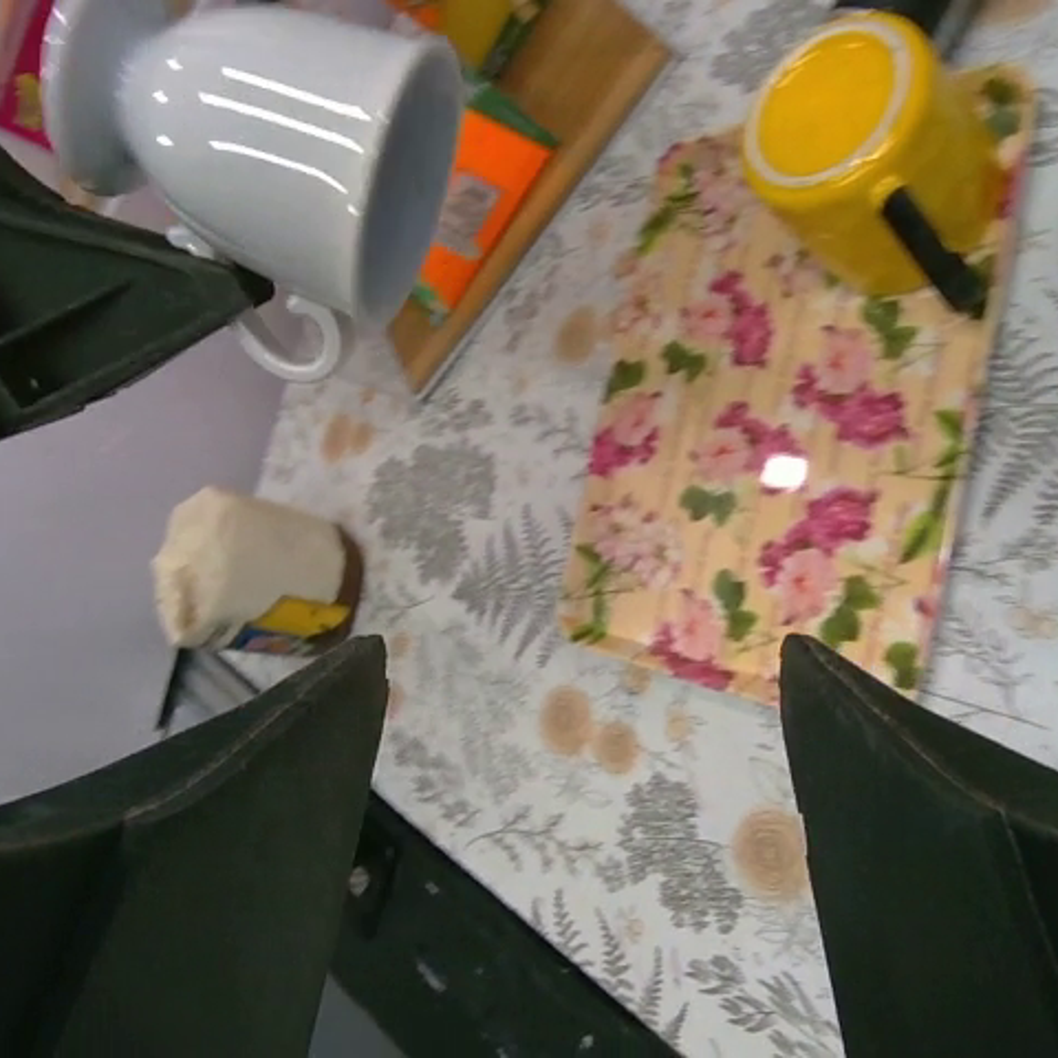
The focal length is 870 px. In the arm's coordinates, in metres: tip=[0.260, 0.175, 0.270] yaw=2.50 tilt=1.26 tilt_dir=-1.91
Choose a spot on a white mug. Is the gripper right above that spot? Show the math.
White mug: at (292, 133)
Going straight down, the gripper lands at: (1041, 723)
Error right in the image ≈ -0.078 m
Error up in the image ≈ 0.136 m
Image right, in the arm's axes = (cos(yaw), sin(yaw)) = (cos(2.50), sin(2.50)) = (-0.801, 0.598)
Image up, in the arm's axes = (-sin(yaw), cos(yaw)) = (-0.598, -0.801)
Move = error right · image right + error up · image up = -0.078 · (-0.801, 0.598) + 0.136 · (-0.598, -0.801) = (-0.019, -0.156) m
Target = tip + move = (0.260, 0.175) + (-0.019, -0.156) = (0.241, 0.019) m
Length of the move = √((-0.019)² + (-0.156)²) = 0.157 m
Lined up (within 0.02 m)? 0.157 ≥ 0.02, so no
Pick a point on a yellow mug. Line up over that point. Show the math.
Yellow mug: at (869, 148)
Going straight down, the gripper lands at: (1041, 723)
Error right in the image ≈ -0.007 m
Error up in the image ≈ 0.207 m
Image right, in the arm's axes = (cos(yaw), sin(yaw)) = (cos(2.50), sin(2.50)) = (-0.801, 0.598)
Image up, in the arm's axes = (-sin(yaw), cos(yaw)) = (-0.598, -0.801)
Move = error right · image right + error up · image up = -0.007 · (-0.801, 0.598) + 0.207 · (-0.598, -0.801) = (-0.118, -0.170) m
Target = tip + move = (0.260, 0.175) + (-0.118, -0.170) = (0.142, 0.005) m
Length of the move = √((-0.118)² + (-0.170)²) = 0.207 m
Lined up before moving (within 0.02 m)? 0.207 ≥ 0.02, so no
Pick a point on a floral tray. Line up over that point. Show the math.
Floral tray: at (772, 494)
Going straight down, the gripper lands at: (1041, 723)
Error right in the image ≈ -0.107 m
Error up in the image ≈ 0.113 m
Image right, in the arm's axes = (cos(yaw), sin(yaw)) = (cos(2.50), sin(2.50)) = (-0.801, 0.598)
Image up, in the arm's axes = (-sin(yaw), cos(yaw)) = (-0.598, -0.801)
Move = error right · image right + error up · image up = -0.107 · (-0.801, 0.598) + 0.113 · (-0.598, -0.801) = (0.018, -0.154) m
Target = tip + move = (0.260, 0.175) + (0.018, -0.154) = (0.278, 0.021) m
Length of the move = √(0.018² + (-0.154)²) = 0.155 m
Lined up before moving (within 0.02 m)? 0.155 ≥ 0.02, so no
